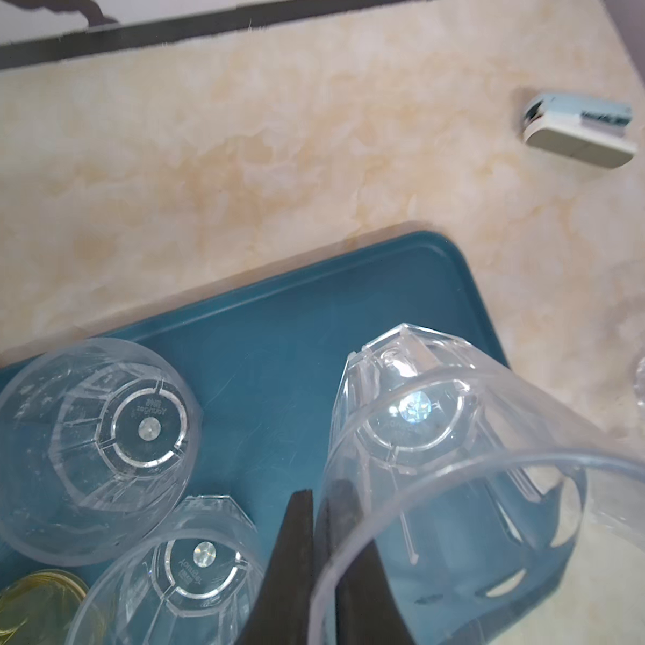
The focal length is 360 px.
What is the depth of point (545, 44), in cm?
37.0
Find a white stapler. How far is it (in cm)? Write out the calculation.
Position in the image: (579, 129)
Endpoints: (522, 116), (628, 138)
Size in the image = sqrt((628 - 522)^2 + (138 - 116)^2) = 108 px
Actual size ≈ 9.6 cm
Distance from the camera = focal length * actual size / size in the image = 360 * 9.6 / 108 = 32.0 cm
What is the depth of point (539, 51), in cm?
36.6
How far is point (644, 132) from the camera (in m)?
0.375
